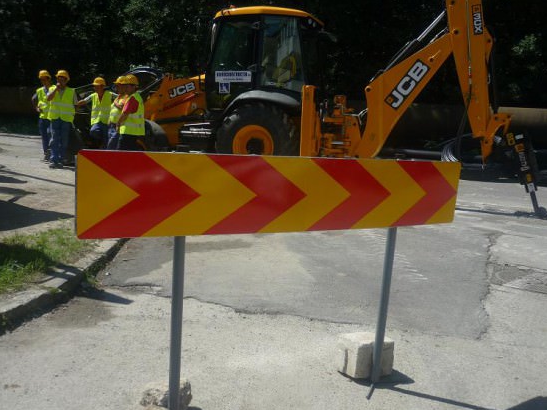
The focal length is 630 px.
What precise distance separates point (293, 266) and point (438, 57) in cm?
504

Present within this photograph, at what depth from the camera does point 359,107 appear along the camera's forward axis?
18885mm

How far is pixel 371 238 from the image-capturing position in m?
7.89

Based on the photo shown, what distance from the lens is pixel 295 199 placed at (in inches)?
138

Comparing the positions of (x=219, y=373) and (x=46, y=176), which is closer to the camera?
(x=219, y=373)

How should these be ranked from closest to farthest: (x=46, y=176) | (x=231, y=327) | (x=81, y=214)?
(x=81, y=214), (x=231, y=327), (x=46, y=176)

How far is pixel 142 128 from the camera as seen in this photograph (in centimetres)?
1001

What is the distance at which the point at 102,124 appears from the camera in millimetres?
11768

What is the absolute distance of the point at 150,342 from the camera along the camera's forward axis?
14.9 feet

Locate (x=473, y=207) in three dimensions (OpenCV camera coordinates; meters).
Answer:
(3.25, 0.04, 10.23)

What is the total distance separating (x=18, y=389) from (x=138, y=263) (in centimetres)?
276

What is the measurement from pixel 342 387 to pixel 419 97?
1792cm

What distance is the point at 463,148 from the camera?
1624cm

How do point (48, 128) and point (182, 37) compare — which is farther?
point (182, 37)

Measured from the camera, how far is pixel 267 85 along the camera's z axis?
11.2 meters

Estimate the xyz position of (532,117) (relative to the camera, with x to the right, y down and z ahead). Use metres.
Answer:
(6.49, -2.19, 15.75)

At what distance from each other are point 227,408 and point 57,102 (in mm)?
9711

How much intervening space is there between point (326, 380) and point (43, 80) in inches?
413

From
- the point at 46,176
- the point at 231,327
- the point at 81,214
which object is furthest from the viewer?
the point at 46,176

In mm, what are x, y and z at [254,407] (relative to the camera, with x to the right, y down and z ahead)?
(-112, 1193, 3729)

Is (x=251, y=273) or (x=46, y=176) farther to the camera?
(x=46, y=176)

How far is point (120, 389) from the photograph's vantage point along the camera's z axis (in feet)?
12.6

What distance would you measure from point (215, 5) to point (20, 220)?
1528cm
